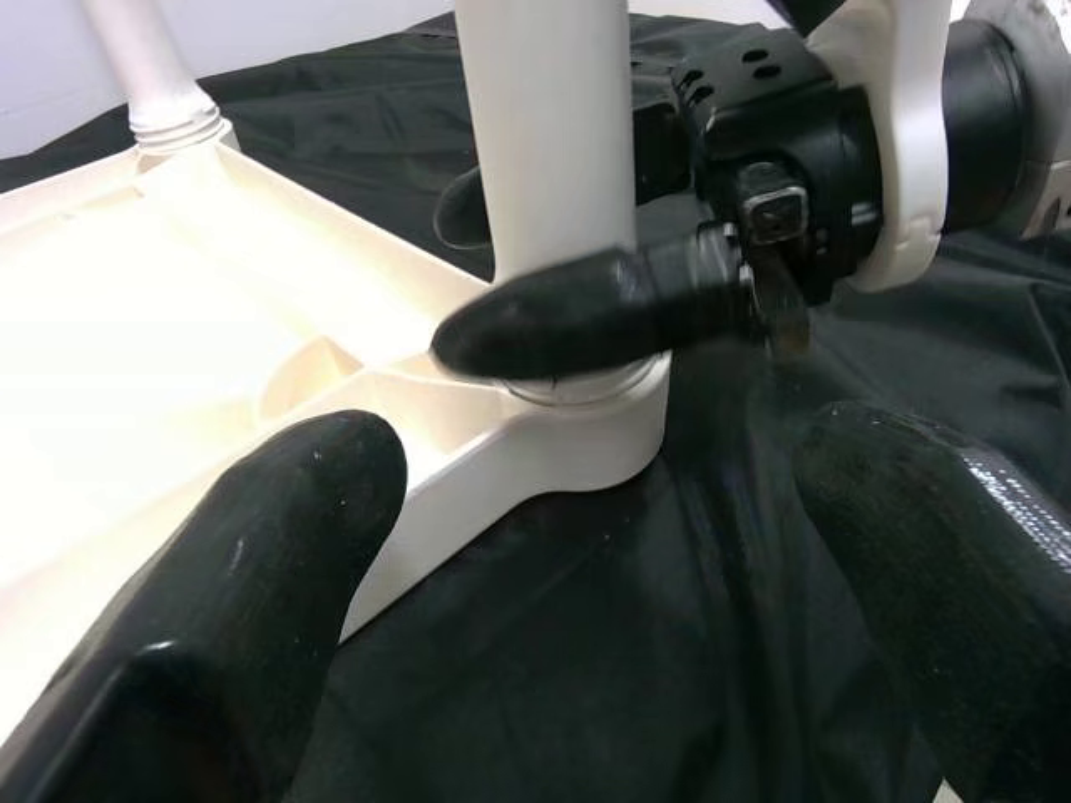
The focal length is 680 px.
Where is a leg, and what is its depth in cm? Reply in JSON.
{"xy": [544, 166], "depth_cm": 14.9}
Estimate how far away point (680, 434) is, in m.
0.221
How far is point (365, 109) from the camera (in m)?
0.436
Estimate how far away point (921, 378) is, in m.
0.226
